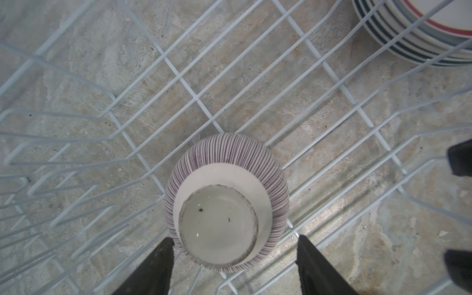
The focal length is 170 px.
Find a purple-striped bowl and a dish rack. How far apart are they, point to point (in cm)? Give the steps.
Purple-striped bowl: at (227, 191), depth ≈ 10.0 cm
Dish rack: at (72, 220), depth ≈ 20.4 cm
Offset across the image ≈ 20.2 cm
Depth offset = 20.4 - 10.0 = 10.4 cm
Distance = sqrt(offset across the image^2 + depth offset^2) = sqrt(20.2^2 + 10.4^2) = 22.7 cm
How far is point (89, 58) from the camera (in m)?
0.195
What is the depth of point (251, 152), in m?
0.119
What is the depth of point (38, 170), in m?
0.204
